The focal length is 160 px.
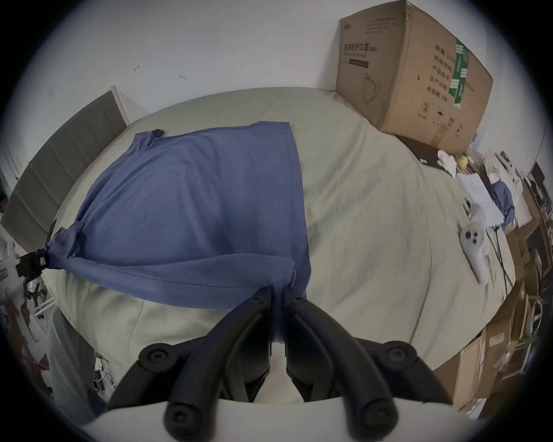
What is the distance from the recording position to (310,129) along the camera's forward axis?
0.376 metres

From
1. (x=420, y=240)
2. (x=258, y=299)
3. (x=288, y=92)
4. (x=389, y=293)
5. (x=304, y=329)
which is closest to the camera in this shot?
(x=304, y=329)

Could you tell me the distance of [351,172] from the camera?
27.5cm

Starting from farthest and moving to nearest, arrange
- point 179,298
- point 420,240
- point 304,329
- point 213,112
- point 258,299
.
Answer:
point 213,112, point 420,240, point 179,298, point 258,299, point 304,329

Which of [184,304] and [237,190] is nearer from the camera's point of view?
[184,304]

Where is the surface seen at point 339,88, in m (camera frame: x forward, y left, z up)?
(0.683, -0.356, 0.754)

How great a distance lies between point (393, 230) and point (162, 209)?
0.364 metres

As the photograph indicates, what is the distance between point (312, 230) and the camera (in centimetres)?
21.0

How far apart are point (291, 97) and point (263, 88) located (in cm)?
30.0

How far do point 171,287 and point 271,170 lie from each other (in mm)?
226

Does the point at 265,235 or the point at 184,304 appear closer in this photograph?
the point at 184,304

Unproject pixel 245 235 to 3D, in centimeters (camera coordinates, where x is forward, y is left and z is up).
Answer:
(19.9, 3.8, -1.7)

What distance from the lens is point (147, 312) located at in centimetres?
14.6

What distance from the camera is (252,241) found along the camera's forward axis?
0.638ft

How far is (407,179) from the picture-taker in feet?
0.891

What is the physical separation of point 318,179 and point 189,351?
10.68 inches

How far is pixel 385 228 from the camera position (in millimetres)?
209

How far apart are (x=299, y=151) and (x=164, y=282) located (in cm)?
31.7

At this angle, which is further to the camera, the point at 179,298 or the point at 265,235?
the point at 265,235

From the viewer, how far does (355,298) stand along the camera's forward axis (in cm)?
16.0

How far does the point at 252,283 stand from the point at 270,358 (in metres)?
0.091

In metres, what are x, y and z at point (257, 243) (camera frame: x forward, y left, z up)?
(0.193, 0.022, -0.026)

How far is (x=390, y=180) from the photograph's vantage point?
26.8 centimetres
